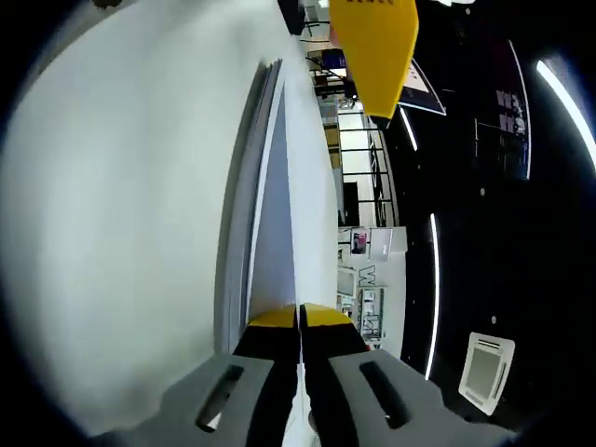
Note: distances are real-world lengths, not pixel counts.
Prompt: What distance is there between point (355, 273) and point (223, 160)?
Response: about 1927 millimetres

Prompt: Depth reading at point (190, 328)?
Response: about 64 millimetres

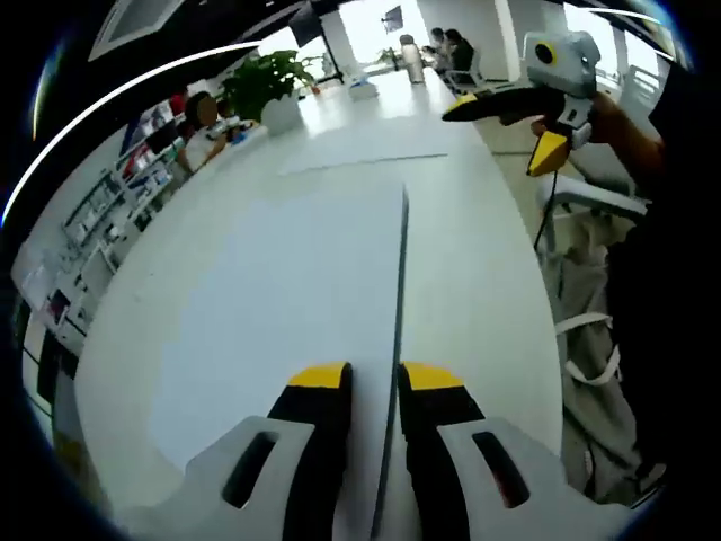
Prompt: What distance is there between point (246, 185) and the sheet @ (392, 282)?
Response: about 422 millimetres

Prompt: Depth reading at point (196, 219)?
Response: about 415 millimetres

